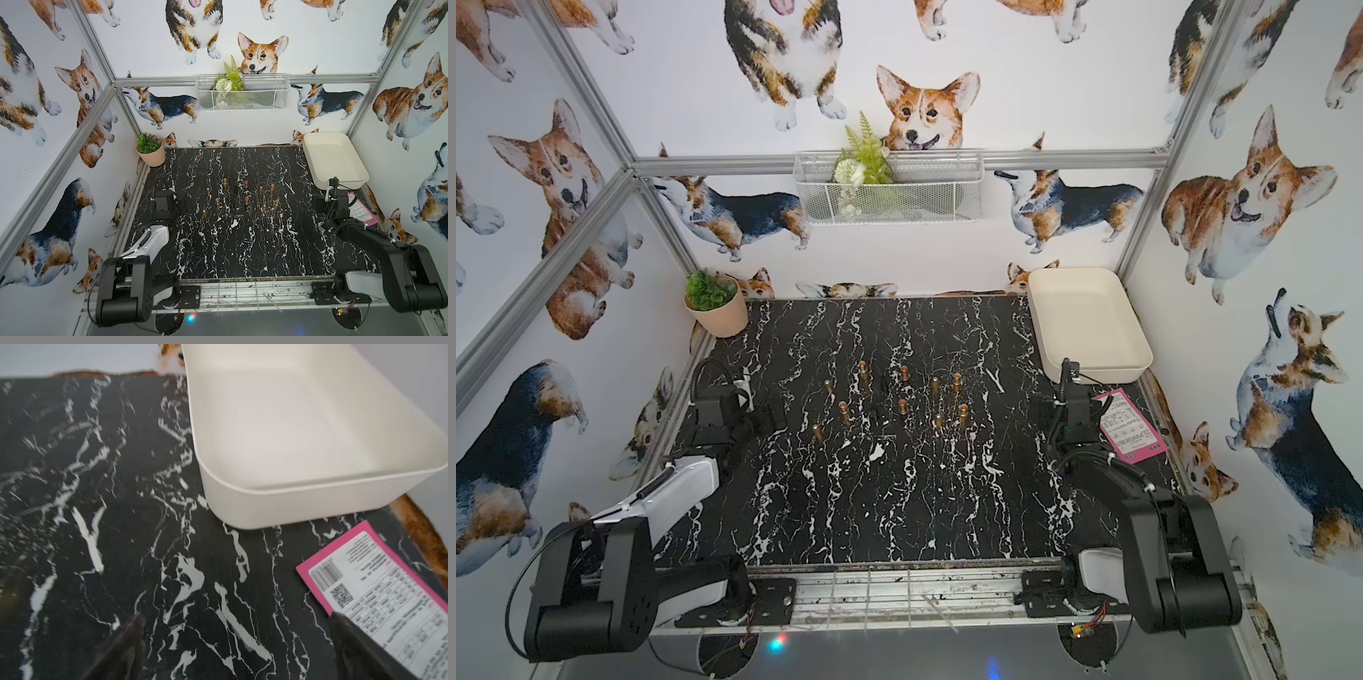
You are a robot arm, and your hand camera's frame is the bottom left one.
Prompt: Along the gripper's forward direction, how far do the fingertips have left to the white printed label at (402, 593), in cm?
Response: Looks like 8 cm.

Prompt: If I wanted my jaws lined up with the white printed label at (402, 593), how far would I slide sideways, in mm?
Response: About 162 mm right.

